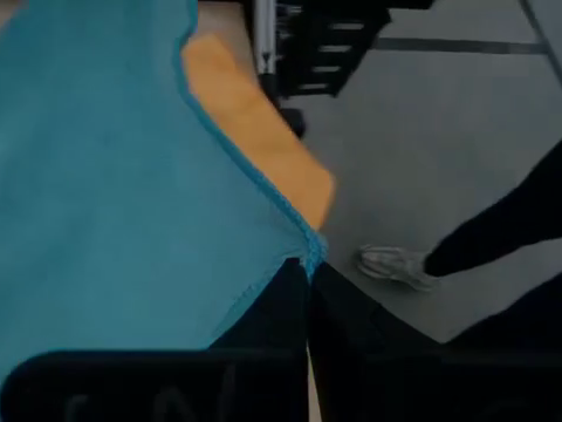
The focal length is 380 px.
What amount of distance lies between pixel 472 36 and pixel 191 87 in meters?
1.926

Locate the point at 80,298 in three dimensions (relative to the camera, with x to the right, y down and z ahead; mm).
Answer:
(-155, 67, 287)

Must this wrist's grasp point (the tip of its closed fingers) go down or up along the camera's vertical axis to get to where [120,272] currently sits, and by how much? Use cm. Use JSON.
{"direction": "down", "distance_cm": 2.9}

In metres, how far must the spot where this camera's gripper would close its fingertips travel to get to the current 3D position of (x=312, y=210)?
0.284

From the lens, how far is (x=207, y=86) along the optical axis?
409 millimetres

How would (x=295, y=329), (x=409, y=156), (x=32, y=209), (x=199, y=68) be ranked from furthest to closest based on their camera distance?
(x=409, y=156) → (x=199, y=68) → (x=32, y=209) → (x=295, y=329)

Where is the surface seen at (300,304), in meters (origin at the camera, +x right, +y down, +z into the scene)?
(0.004, 0.019, 0.076)

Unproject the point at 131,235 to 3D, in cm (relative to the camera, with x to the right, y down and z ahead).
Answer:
(-12.3, 2.0, 30.9)

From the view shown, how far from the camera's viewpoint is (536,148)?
1695 mm

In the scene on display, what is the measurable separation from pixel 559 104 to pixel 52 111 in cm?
219.8

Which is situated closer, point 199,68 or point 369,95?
point 199,68

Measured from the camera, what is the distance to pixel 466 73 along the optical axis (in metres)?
1.757

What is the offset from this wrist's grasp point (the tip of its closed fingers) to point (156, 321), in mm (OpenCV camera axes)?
(-106, 66, 183)

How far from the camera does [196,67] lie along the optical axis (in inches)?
16.26

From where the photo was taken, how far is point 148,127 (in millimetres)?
338

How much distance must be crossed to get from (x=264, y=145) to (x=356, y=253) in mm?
959

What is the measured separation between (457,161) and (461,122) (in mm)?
202

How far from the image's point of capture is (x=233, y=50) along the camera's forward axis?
44.2 cm

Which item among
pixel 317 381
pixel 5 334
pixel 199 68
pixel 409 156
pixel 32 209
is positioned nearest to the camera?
pixel 317 381

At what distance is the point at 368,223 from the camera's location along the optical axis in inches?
53.29

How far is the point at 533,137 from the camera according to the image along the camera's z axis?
1712 mm

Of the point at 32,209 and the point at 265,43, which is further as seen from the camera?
the point at 265,43

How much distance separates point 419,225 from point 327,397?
4.644ft

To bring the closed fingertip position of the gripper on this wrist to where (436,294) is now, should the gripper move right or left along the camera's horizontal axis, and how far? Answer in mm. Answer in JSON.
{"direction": "right", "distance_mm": 531}

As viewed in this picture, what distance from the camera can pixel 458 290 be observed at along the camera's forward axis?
53.16 inches

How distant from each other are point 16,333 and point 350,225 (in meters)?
1.149

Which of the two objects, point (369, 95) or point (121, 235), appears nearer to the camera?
point (121, 235)
